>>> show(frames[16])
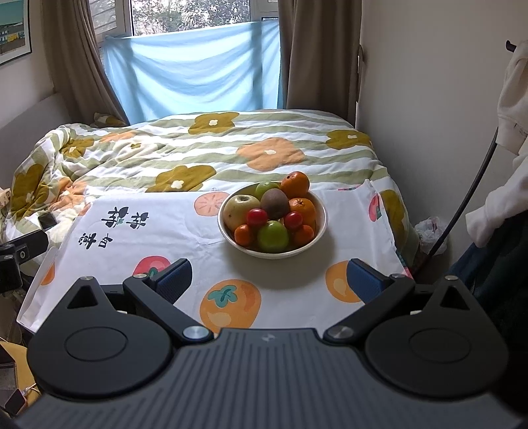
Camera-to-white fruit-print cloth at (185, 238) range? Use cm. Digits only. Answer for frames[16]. 45
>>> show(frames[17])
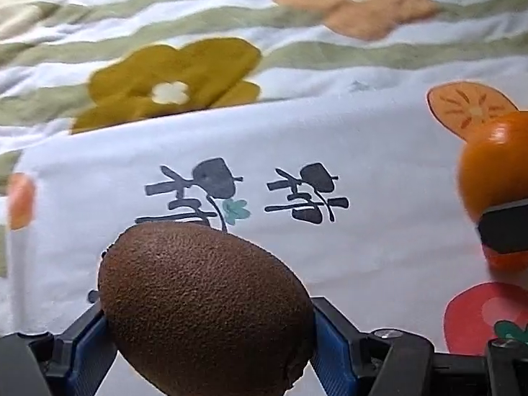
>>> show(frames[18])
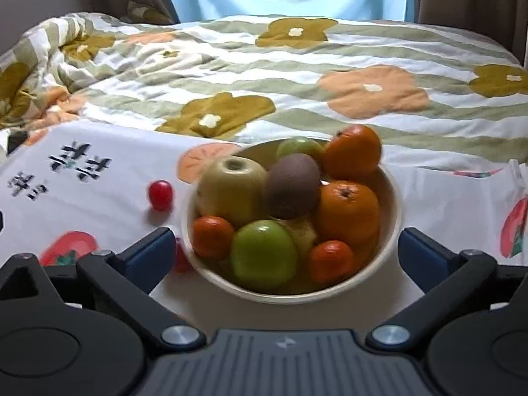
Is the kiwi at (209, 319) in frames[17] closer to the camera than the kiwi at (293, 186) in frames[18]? yes
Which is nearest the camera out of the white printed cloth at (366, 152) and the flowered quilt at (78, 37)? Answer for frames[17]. white printed cloth
